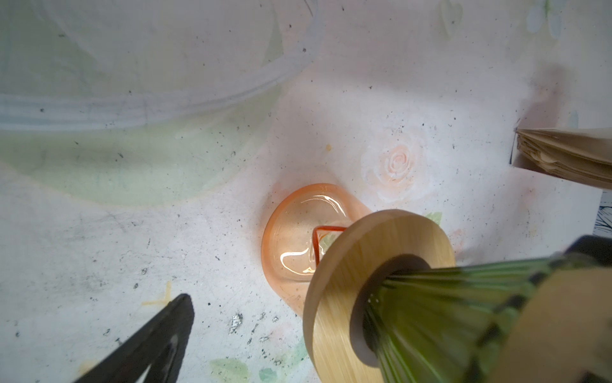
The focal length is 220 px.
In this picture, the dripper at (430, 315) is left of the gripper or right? Easy: right.
